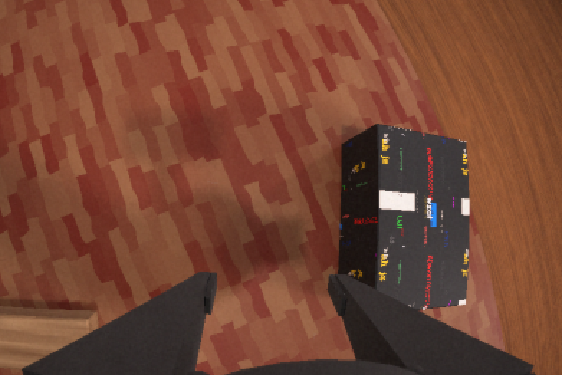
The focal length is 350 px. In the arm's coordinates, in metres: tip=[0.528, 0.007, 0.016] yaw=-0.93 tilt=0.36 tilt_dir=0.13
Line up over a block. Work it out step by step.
Block: pixel (15, 332)
Going straight down, the gripper lands at: (240, 265)
Gap right in the image ≈ -0.137 m
Gap up in the image ≈ -0.047 m
Image right, in the arm's axes = (cos(yaw), sin(yaw)) = (cos(-0.93), sin(-0.93)) = (0.598, -0.802)
Image up, in the arm's axes = (-sin(yaw), cos(yaw)) = (0.802, 0.598)
Move = gap right × image right + gap up × image up = -0.137 × (0.598, -0.802) + (-0.047) × (0.802, 0.598) = (-0.120, 0.082) m
Goal = tip + move = (0.528, 0.007) + (-0.120, 0.082) = (0.408, 0.089) m
Distance to move = √((-0.120)² + 0.082²) = 0.145 m
Lined up before the move (within 0.02 m)? 0.145 ≥ 0.02, so no
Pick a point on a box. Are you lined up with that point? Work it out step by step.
Box: pixel (406, 216)
Going straight down, the gripper lands at: (240, 265)
Gap right in the image ≈ 0.086 m
Gap up in the image ≈ 0.030 m
Image right, in the arm's axes = (cos(yaw), sin(yaw)) = (cos(-0.93), sin(-0.93)) = (0.598, -0.802)
Image up, in the arm's axes = (-sin(yaw), cos(yaw)) = (0.802, 0.598)
Move = gap right × image right + gap up × image up = 0.086 × (0.598, -0.802) + 0.030 × (0.802, 0.598) = (0.075, -0.051) m
Goal = tip + move = (0.528, 0.007) + (0.075, -0.051) = (0.603, -0.044) m
Distance to move = √(0.075² + (-0.051)²) = 0.091 m
Lined up (within 0.02 m)? 0.091 ≥ 0.02, so no
